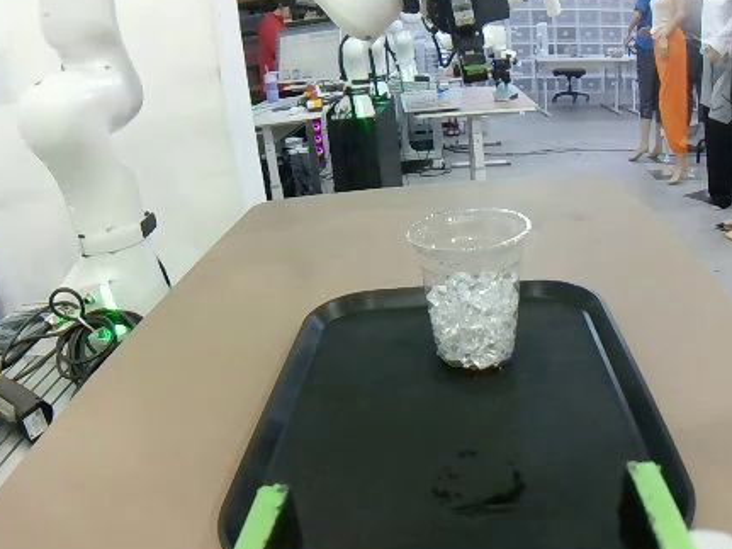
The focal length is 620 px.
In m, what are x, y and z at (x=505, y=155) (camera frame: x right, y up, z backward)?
(1.066, 0.923, -4.636)

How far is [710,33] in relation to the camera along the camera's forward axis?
112.35 inches

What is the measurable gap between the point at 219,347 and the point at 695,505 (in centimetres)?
40.6

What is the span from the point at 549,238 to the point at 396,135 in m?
2.831

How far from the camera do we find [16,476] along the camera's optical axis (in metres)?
0.387

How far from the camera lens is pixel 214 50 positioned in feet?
5.932

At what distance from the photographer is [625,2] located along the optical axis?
517.6cm

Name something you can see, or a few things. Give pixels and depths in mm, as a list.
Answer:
- black tray (326, 429): 402 mm
- iced cup (467, 284): 406 mm
- table (175, 429): 427 mm

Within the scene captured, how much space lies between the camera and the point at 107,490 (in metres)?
0.368

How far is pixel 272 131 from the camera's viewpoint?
308.2cm

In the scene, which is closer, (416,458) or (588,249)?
(416,458)

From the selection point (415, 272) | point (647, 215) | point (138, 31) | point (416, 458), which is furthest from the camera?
point (138, 31)

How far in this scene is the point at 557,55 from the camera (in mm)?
5421

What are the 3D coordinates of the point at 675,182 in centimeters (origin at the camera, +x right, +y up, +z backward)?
(203.8, 62.3, -372.6)

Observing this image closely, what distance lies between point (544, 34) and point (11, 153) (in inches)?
188.95

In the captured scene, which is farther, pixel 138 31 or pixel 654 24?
pixel 654 24

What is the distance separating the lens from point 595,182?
857 millimetres

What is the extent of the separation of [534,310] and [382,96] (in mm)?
2971
